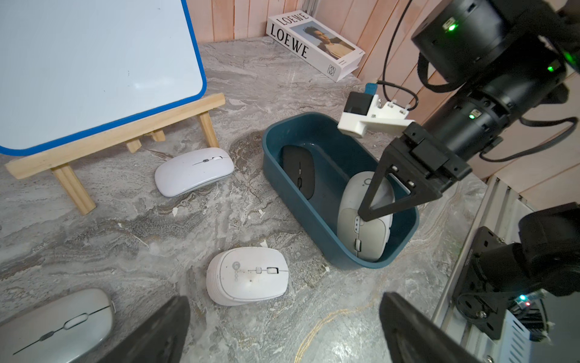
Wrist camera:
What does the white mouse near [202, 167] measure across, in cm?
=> About 5.5 cm, judging by the image.
